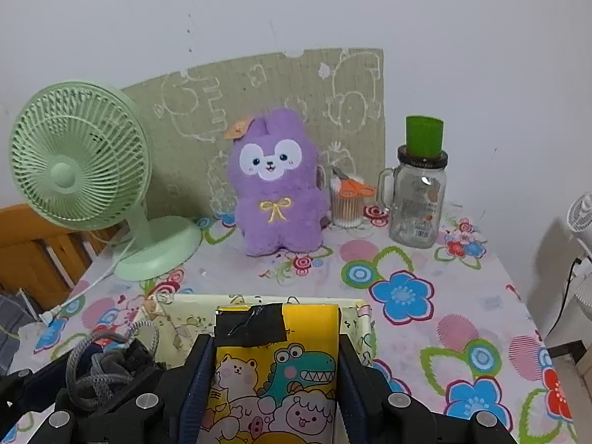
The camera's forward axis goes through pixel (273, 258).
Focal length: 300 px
Using the camera axes x right, y up, z backward, what are the x, y, z coordinates of the purple plush toy in m?

(0.001, 0.144, -0.409)

Report x, y, z in m for the cartoon-animal pouch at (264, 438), relative to the camera, with axes x right, y up, z backward.

(-0.002, -0.057, -0.089)

